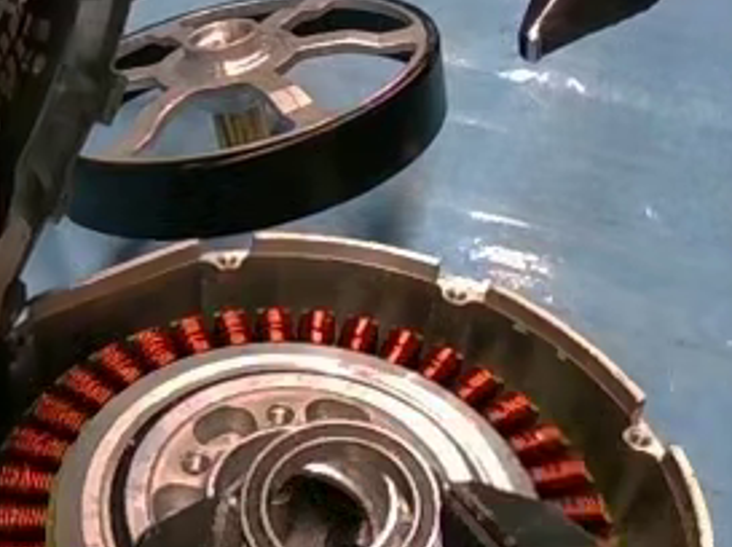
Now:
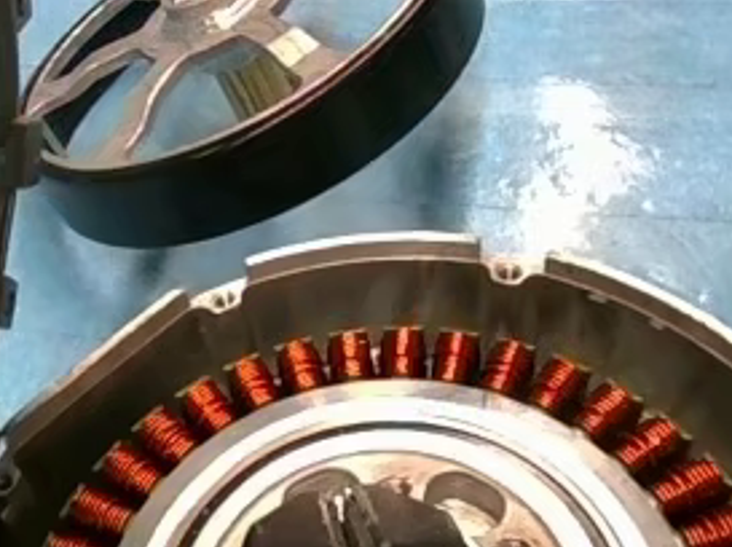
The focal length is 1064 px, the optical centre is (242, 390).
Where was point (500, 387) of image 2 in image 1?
[430, 375]
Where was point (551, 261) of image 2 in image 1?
[491, 292]
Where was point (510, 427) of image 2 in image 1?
[434, 403]
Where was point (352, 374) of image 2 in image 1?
[316, 340]
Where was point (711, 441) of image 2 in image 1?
[583, 451]
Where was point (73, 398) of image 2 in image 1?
[82, 300]
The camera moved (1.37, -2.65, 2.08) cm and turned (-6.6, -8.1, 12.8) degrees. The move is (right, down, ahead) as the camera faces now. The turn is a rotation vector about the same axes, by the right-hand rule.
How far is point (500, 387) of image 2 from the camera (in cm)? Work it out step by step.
Match in image 1: (430, 375)
Lens distortion: small
Corrected for the turn = (430, 375) rotated by (6.6, 8.1, -12.8) degrees = (569, 189)
Disparity in y = 189 − 387 = -198 px
Pixels from centre = 189 − 390 = -201 px
Depth = (focal length × move down − pixels from centre × move ahead) ÷ disparity = (1064 × (-2.65) − (-201) × 2.08) ÷ (-198) = (-2819.6 − (-418.08)) ÷ (-198) = -2401.52 ÷ (-198) = 12.1 cm
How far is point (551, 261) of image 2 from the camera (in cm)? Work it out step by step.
Match in image 1: (491, 292)
Lens distortion: small
Corrected for the turn = (491, 292) rotated by (6.6, 8.1, -12.8) degrees = (618, 86)
Disparity in y = 86 − 261 = -175 px
Pixels from centre = 86 − 390 = -304 px
Depth = (focal length × move down − pixels from centre × move ahead) ÷ disparity = (1064 × (-2.65) − (-304) × 2.08) ÷ (-175) = (-2819.6 − (-632.32)) ÷ (-175) = -2187.28 ÷ (-175) = 12.5 cm
